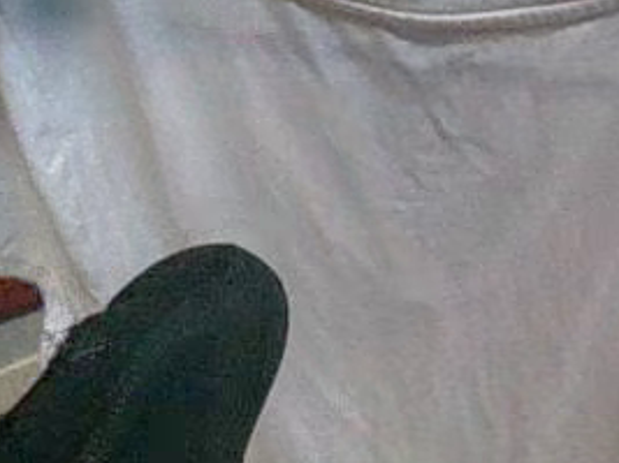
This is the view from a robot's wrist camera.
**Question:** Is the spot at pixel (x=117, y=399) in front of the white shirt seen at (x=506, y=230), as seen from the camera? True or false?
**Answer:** True

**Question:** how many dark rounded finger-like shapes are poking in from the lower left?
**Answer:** just one

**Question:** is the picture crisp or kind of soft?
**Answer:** soft and a bit blurry

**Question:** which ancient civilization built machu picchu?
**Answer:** the inca

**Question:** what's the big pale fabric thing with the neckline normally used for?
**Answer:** it's worn on the upper body as clothing.

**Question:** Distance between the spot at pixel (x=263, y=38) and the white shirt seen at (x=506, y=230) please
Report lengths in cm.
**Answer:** I get 11.9 cm.

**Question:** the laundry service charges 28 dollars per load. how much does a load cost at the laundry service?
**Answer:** 28 dollars

